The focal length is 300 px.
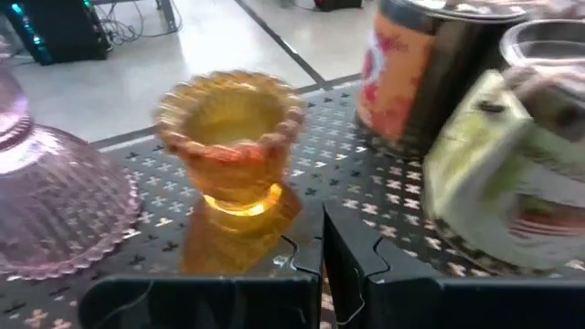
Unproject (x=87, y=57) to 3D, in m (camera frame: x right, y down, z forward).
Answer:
(-1.104, -0.583, 1.554)

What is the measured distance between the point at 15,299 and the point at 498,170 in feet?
0.676

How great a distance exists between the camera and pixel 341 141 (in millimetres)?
201

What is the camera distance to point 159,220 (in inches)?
6.47

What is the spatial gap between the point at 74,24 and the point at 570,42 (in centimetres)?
191.5

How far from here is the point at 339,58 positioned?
1.652m

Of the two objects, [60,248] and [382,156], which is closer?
[60,248]

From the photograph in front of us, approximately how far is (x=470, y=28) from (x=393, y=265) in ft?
0.384

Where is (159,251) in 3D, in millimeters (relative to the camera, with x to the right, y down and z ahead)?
(-70, 44, 151)

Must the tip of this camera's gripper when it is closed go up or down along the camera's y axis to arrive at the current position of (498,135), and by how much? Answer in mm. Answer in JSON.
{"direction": "up", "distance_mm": 29}

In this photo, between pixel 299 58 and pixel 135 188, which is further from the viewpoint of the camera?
pixel 299 58

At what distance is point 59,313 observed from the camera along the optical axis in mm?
129

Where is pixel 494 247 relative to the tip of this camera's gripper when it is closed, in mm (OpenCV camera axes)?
(76, 16, 17)

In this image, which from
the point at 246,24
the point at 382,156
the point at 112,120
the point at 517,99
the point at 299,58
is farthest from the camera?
the point at 246,24

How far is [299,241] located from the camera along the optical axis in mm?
72

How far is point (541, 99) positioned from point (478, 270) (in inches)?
3.55

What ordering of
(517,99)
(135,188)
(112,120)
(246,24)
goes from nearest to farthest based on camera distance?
(517,99) < (135,188) < (112,120) < (246,24)

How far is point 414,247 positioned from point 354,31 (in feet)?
6.628

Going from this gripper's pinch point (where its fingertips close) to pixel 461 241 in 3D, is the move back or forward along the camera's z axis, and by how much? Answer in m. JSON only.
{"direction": "forward", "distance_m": 0.031}

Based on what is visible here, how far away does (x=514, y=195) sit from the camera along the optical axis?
0.348 feet

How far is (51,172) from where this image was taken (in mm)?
125

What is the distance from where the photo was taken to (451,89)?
14.8 cm

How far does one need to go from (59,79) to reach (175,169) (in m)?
1.733

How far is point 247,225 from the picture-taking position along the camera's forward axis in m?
0.149

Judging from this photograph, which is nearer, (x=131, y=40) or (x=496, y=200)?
(x=496, y=200)

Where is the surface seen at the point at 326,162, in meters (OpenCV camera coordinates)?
(0.020, -0.003, 0.188)

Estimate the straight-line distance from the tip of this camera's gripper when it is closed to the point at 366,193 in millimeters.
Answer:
71
